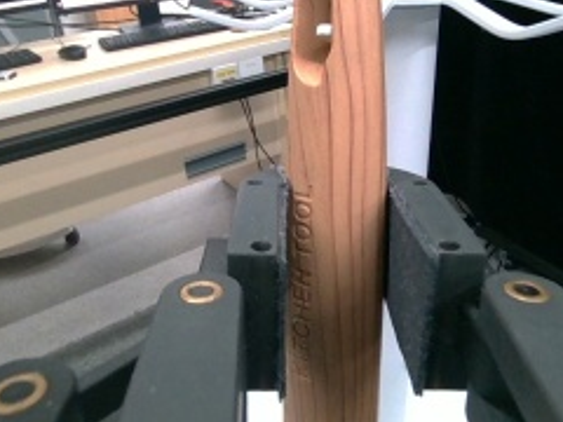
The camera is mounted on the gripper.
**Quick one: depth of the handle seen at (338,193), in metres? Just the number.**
0.09

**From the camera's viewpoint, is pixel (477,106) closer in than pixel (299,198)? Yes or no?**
no

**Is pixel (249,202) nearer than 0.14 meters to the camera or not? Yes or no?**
yes

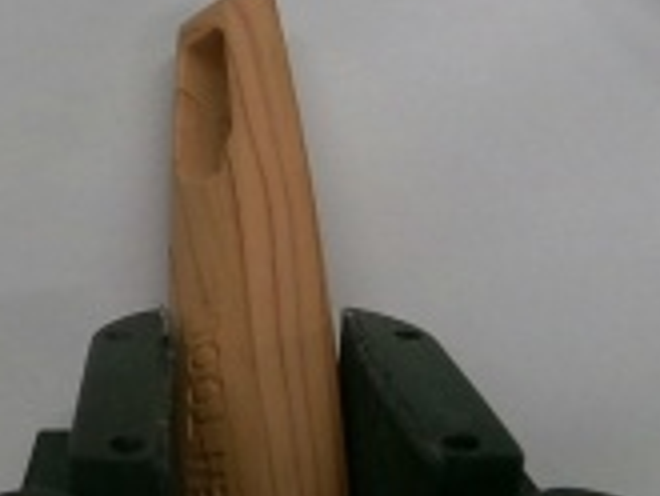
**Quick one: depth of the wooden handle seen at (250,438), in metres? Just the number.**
0.09

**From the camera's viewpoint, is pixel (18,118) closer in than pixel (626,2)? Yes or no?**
yes

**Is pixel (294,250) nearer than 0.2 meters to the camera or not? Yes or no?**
yes

